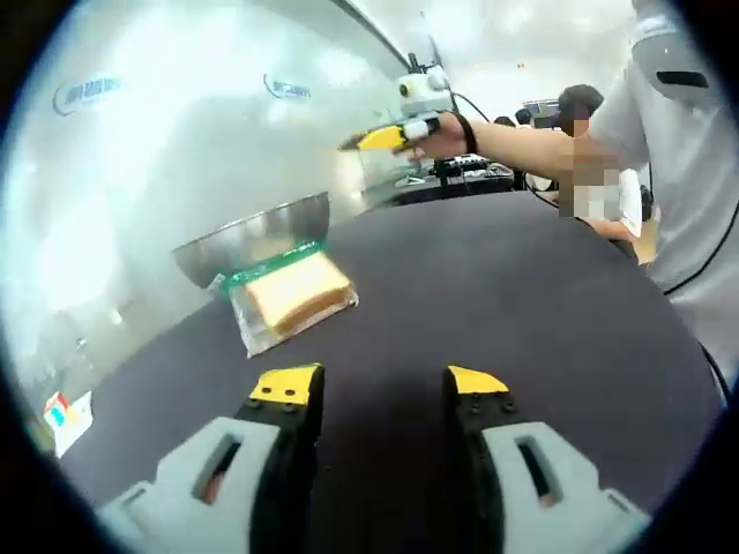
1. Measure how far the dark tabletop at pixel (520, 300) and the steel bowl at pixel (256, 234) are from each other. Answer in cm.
27.9 centimetres.
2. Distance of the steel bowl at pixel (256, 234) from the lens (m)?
0.244 metres.
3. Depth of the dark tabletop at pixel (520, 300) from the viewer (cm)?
20.2 centimetres.
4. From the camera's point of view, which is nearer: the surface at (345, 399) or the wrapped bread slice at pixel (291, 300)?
The surface at (345, 399).
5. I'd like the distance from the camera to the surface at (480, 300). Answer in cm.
22.3 centimetres.
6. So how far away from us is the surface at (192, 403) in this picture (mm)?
156 millimetres.
